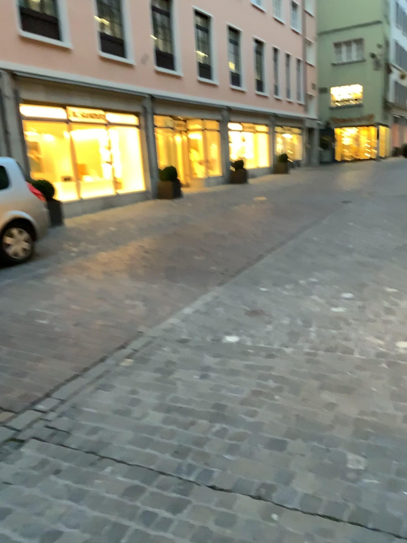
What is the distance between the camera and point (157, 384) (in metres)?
2.74

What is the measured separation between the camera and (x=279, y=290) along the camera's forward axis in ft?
14.0

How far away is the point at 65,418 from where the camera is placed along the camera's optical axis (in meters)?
2.46

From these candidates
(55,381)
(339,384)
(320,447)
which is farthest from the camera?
(55,381)

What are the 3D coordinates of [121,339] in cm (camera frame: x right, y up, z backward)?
(-63, -56, -347)

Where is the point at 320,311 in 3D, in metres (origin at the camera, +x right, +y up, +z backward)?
(0.94, -0.37, -3.62)

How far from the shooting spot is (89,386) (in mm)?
2795

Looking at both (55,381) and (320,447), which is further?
(55,381)

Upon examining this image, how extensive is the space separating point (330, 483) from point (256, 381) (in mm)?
897

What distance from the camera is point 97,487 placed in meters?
1.90

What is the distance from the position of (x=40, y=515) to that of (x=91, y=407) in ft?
2.58

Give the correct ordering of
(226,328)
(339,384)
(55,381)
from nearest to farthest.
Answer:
1. (339,384)
2. (55,381)
3. (226,328)

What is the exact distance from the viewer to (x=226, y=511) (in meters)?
1.71

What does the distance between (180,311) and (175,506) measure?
2279 millimetres

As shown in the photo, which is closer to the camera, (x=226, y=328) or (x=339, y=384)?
(x=339, y=384)

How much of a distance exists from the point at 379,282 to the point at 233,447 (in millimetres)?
2643

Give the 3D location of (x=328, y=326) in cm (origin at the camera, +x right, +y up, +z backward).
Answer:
(92, -45, -331)

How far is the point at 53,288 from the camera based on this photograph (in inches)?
187

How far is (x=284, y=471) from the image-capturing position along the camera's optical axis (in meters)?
1.89

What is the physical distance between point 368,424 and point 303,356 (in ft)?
2.60

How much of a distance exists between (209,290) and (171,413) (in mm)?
2166

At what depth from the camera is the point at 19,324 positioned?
383 cm
